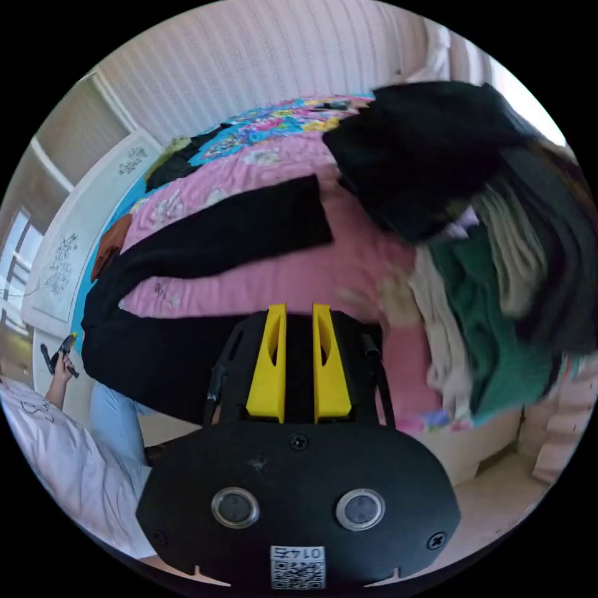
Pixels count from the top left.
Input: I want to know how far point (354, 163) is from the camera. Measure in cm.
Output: 17.8 centimeters
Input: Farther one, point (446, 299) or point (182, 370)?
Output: Point (182, 370)
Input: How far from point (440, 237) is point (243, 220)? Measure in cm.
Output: 38.3 centimeters
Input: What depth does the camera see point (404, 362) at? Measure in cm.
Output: 21.3 centimeters
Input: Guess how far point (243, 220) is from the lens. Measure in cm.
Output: 34.7 centimeters
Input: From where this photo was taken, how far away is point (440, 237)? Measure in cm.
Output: 21.7 centimeters
